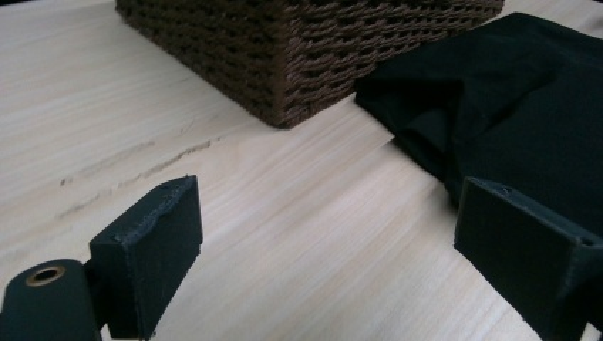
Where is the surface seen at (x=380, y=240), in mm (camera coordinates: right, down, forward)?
(42, 38, 166)

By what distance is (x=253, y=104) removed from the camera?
0.744ft

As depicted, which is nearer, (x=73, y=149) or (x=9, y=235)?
(x=9, y=235)

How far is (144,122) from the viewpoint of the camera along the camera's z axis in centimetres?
22.5

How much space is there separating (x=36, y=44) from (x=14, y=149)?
16.1 centimetres

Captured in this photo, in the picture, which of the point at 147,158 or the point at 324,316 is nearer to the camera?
the point at 324,316

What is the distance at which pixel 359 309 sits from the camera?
0.14 m

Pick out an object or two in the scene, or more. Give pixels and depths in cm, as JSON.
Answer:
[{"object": "cloth", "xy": [528, 100], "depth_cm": 19.6}]

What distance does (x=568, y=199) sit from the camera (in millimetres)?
151

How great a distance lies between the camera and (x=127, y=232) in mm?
63

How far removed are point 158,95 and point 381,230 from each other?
0.657ft

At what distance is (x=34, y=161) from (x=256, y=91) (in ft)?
0.49

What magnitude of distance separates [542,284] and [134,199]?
0.19 meters

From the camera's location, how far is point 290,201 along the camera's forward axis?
0.598ft

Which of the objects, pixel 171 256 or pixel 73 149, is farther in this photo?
pixel 73 149

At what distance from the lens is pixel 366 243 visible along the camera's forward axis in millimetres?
165

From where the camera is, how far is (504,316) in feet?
0.46

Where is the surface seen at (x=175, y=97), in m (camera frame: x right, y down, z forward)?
(-0.101, -0.059, 0.247)
